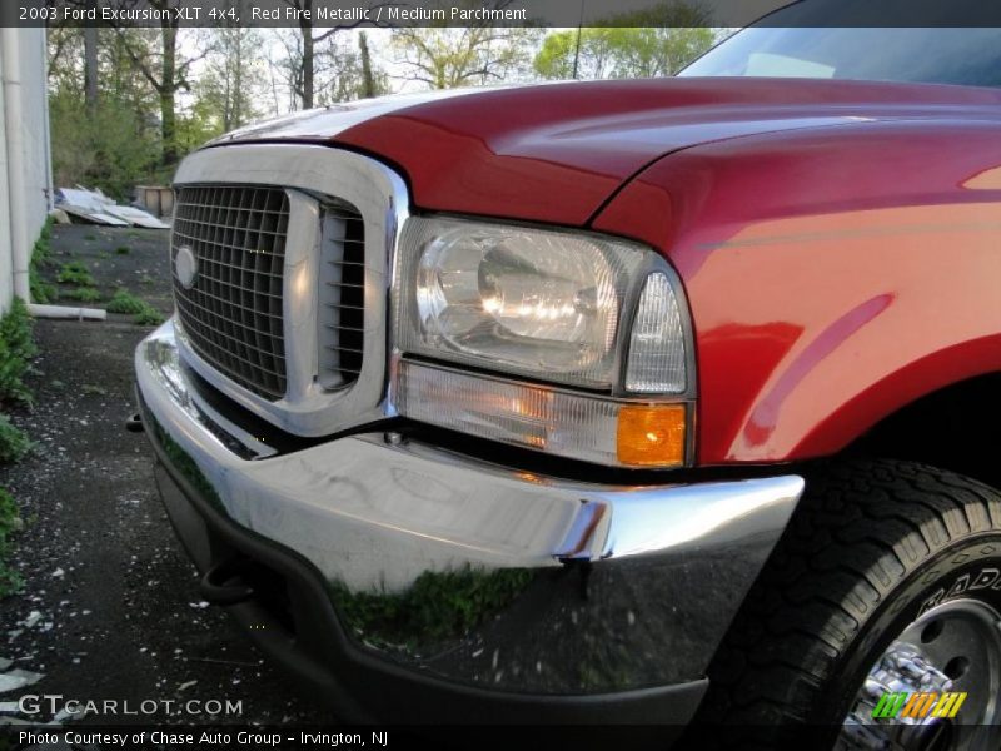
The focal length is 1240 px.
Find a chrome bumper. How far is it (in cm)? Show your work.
Pixel: (487, 548)
Edges: (157, 438), (732, 613)
Span in the image = sqrt((732 - 157)**2 + (613 - 438)**2) = 601 px
Physical span ~ 84.9 cm
Depth = focal length * physical span / span in the image = 1240 * 84.9 / 601 = 175.2 cm
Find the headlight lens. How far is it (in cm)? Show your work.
Pixel: (544, 339)
Edges: (394, 282), (690, 397)
Span in the image = sqrt((690 - 394)**2 + (397 - 282)**2) = 318 px
Physical span ~ 46.4 cm
Depth = focal length * physical span / span in the image = 1240 * 46.4 / 318 = 180.9 cm
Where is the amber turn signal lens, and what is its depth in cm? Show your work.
Pixel: (651, 434)
Edges: (617, 439), (685, 429)
Span in the image = sqrt((685 - 617)**2 + (439 - 429)**2) = 69 px
Physical span ~ 9.6 cm
Depth = focal length * physical span / span in the image = 1240 * 9.6 / 69 = 172.5 cm
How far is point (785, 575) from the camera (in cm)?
187.5
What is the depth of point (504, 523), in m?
1.713
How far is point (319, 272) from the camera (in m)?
2.050
